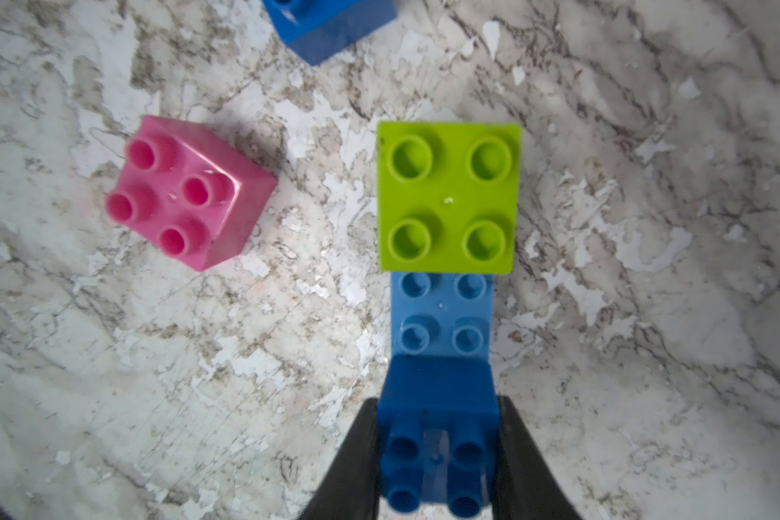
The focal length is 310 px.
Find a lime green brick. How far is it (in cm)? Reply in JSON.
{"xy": [446, 166], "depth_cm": 6.9}
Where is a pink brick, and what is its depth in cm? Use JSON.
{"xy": [191, 193], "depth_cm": 8.7}
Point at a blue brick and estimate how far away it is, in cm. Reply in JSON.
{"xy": [326, 5], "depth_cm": 8.0}
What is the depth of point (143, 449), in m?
0.132
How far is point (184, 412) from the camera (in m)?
0.128
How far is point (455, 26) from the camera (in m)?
0.097
